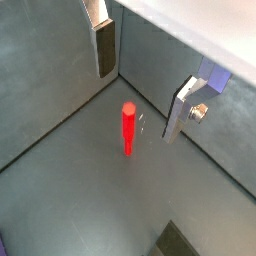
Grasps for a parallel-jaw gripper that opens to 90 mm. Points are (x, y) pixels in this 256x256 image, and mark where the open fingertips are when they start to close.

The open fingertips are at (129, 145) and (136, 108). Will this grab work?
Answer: Yes

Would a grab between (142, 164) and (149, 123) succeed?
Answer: No

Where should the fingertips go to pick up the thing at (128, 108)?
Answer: [[116, 124], [140, 125]]

